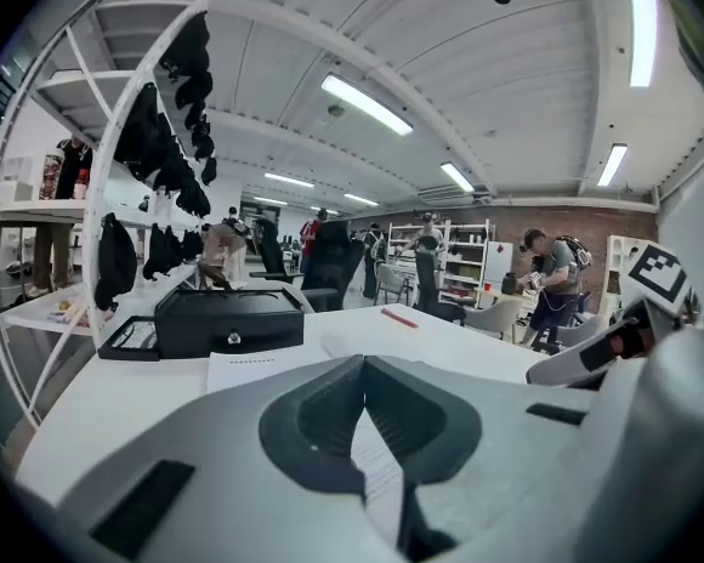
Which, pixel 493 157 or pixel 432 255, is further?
pixel 493 157

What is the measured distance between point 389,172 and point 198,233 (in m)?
3.93

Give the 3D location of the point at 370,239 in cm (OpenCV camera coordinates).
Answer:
(36.4, -81.4, 347.7)

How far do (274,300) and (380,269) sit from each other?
2.43 meters

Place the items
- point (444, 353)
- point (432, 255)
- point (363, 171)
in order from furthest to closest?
point (363, 171) > point (432, 255) > point (444, 353)

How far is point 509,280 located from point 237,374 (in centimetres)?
217.5

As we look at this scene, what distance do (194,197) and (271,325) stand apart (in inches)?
59.31

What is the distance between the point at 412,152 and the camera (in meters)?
2.74

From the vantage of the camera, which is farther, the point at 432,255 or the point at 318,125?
the point at 318,125

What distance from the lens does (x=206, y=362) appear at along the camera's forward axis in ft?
0.74

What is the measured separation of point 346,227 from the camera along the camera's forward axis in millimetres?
1110

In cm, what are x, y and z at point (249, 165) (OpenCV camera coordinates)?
(-255.9, -279.1, 368.1)

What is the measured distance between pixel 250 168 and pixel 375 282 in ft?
13.41

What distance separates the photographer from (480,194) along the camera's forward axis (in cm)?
350.2

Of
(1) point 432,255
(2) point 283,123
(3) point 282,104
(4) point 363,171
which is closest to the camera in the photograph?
(1) point 432,255

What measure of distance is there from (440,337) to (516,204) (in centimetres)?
481.9

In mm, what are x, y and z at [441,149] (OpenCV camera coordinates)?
(1517, -2241, 2472)

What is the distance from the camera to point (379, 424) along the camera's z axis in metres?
0.09

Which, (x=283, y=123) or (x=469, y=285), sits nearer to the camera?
(x=283, y=123)

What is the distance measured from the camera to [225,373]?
197mm

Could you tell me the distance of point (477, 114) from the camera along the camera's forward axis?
1.47 metres

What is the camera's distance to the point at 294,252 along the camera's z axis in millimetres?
5052

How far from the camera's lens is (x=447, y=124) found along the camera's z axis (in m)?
1.80
